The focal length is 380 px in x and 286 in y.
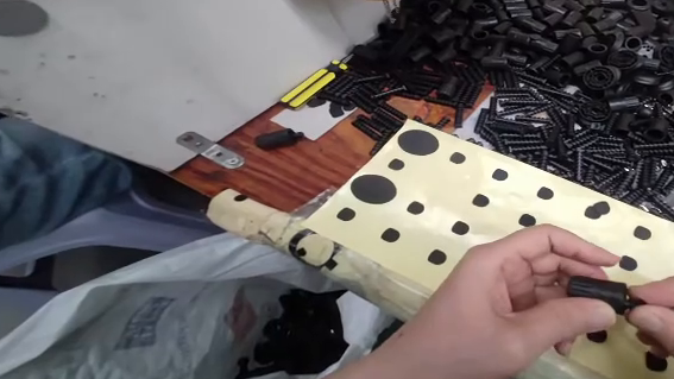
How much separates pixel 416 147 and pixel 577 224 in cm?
16.1

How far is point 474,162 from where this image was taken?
314 millimetres

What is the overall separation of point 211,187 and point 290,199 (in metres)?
0.073

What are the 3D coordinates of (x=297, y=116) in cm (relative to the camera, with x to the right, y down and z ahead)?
(-4.0, -9.4, 41.0)

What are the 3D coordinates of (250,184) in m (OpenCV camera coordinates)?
(-0.068, -0.009, 0.396)

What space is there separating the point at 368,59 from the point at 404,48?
42 mm

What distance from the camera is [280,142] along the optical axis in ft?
1.283

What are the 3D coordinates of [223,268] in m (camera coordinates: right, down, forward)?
(-0.111, 0.108, 0.564)

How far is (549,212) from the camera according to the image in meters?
0.281

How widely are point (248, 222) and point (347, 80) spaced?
0.192 metres

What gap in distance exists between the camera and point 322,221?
344 millimetres

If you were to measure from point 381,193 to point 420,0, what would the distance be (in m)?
0.303

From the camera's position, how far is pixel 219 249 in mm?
551

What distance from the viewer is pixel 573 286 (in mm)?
193

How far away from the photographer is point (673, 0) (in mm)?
302

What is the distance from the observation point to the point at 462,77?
1.191 feet

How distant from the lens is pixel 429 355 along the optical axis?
0.191m
